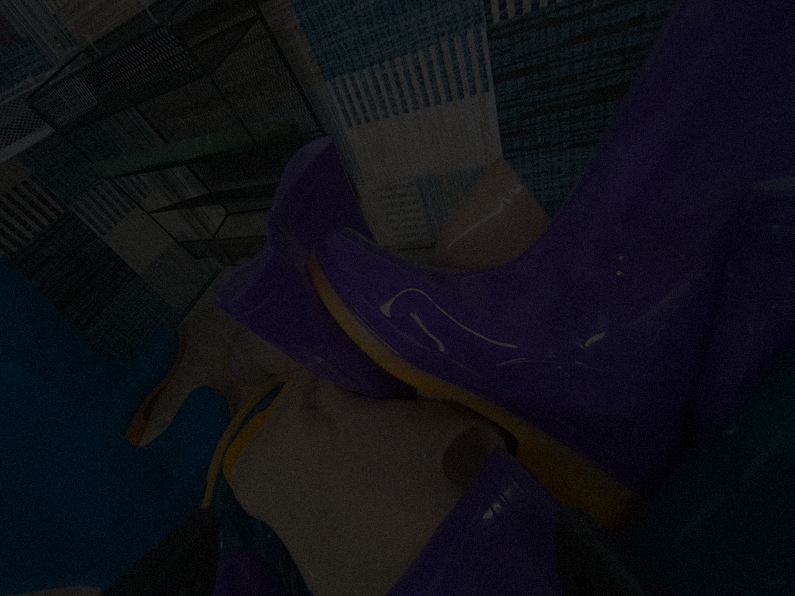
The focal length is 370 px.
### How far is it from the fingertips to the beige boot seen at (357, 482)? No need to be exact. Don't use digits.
eight inches

